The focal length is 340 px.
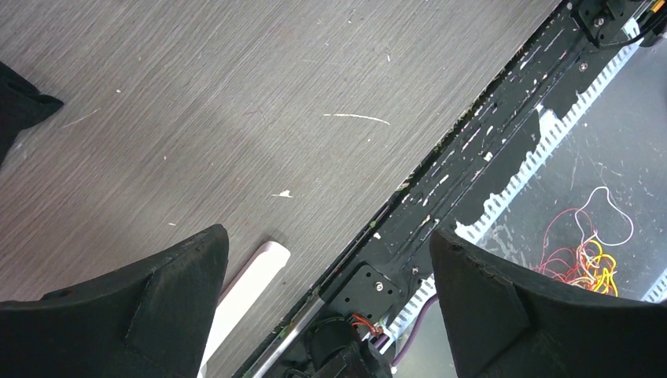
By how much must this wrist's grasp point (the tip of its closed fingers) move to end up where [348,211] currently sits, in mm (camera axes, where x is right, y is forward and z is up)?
(21, 254, -6)

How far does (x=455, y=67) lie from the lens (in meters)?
0.404

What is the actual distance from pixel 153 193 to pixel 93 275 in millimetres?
104

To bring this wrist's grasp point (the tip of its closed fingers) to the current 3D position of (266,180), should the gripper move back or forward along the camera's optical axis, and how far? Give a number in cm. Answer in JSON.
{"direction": "forward", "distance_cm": 22.2}

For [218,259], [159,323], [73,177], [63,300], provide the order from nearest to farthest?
[63,300] → [159,323] → [218,259] → [73,177]

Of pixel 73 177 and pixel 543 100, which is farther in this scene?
pixel 543 100

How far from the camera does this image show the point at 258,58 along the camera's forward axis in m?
0.346

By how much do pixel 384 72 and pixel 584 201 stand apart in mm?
361

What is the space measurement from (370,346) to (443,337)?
19.3cm

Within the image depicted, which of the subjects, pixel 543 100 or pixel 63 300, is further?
pixel 543 100

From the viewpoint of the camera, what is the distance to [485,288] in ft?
0.309

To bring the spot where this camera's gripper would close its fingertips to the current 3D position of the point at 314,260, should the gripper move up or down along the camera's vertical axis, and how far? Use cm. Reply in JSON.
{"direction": "down", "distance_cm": 6.4}

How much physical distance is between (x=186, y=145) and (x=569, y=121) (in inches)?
19.16

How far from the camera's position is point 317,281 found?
1.346ft

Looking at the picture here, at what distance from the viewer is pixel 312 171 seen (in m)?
0.383

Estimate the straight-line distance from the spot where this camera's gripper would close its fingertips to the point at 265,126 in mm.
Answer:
238

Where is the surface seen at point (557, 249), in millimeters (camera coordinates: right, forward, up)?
(328, 494, -85)

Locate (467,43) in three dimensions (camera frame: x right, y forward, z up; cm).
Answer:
(16.0, 40.2, 17.5)

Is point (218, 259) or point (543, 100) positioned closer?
point (218, 259)

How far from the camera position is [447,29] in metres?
0.392

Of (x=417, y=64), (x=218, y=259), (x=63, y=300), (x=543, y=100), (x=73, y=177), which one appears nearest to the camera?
(x=63, y=300)

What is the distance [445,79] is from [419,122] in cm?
5.9

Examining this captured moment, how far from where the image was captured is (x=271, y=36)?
34.5 centimetres

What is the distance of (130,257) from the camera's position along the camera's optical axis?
35.0 cm

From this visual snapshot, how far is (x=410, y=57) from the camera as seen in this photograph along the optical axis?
0.387 meters

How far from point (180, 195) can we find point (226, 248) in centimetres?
23.4

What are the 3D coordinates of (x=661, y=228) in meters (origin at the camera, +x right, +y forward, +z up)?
(0.532, 0.546, -0.061)
